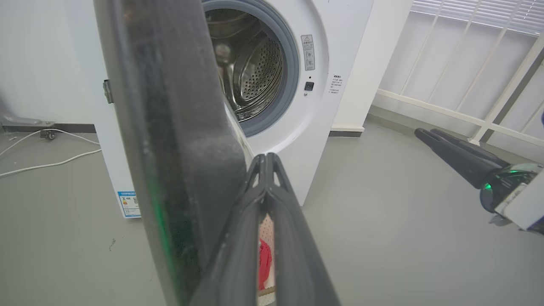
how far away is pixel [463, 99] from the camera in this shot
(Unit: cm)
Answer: 147.6
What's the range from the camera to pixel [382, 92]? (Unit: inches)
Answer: 68.6
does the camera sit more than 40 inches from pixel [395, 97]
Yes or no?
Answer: yes
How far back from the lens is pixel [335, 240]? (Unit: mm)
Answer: 724
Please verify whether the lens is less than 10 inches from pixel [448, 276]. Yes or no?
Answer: no
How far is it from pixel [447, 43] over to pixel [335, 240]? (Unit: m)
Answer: 1.620
